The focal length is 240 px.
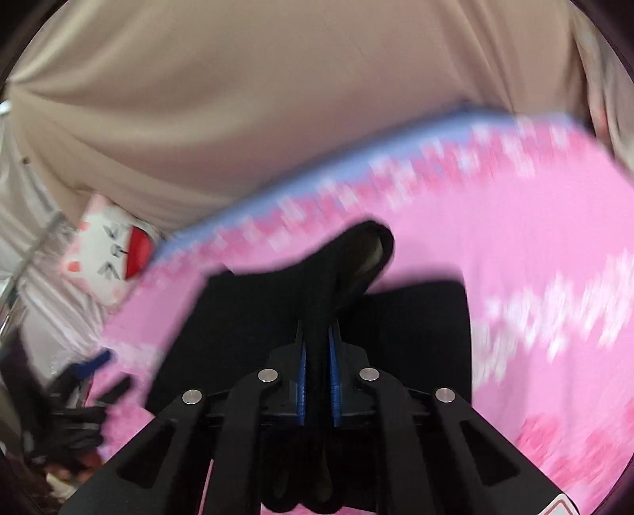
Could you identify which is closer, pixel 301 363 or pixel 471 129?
pixel 301 363

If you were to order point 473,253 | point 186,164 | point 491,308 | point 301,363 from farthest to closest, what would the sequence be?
point 186,164 → point 473,253 → point 491,308 → point 301,363

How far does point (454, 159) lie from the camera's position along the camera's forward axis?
28.9cm

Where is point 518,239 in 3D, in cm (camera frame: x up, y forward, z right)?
(2.4, 17.0, 18.4)

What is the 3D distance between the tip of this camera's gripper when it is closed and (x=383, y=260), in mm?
60

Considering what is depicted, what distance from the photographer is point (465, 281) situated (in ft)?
0.57

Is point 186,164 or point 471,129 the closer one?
point 471,129

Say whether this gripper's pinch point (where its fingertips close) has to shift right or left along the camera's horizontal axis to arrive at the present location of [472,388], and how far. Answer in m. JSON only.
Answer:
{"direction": "right", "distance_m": 0.096}

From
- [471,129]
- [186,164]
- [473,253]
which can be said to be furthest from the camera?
[186,164]

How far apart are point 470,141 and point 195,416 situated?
43.6 cm

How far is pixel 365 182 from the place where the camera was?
1.147ft

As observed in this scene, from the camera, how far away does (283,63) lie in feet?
0.97

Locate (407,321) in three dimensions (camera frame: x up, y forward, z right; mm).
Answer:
(-39, 158, 61)

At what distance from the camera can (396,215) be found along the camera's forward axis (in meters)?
0.28

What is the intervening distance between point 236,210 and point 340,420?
1.808 feet

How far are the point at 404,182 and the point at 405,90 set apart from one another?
19.0 cm

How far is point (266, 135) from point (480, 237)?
39.8cm

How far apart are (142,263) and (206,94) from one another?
621 millimetres

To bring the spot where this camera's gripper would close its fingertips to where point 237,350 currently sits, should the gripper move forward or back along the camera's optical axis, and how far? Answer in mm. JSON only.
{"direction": "forward", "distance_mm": 47}

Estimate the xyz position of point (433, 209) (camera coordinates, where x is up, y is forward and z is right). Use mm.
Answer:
(63, 253, 130)

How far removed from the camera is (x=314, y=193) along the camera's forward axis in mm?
400

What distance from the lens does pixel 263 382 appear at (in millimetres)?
74

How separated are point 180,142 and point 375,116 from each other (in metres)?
0.38

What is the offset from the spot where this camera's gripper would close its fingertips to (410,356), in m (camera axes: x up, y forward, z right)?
(-0.022, 0.011, 0.057)

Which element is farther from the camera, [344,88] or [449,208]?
[344,88]

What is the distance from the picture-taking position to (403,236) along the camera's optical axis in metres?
0.24

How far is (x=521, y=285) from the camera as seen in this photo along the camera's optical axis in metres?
0.14
